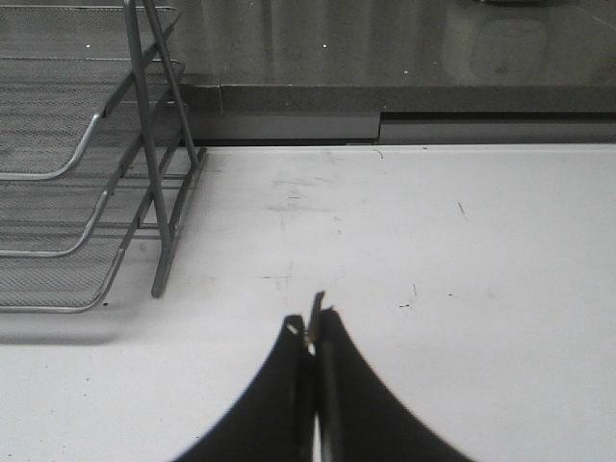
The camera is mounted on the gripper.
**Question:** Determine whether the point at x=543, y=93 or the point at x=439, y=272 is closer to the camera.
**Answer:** point at x=439, y=272

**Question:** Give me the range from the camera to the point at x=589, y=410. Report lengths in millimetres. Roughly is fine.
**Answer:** 379

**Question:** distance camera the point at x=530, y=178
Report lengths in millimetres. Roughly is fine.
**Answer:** 643

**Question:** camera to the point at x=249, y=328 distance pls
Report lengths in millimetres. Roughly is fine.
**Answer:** 441

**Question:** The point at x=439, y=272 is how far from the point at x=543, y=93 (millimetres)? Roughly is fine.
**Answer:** 331

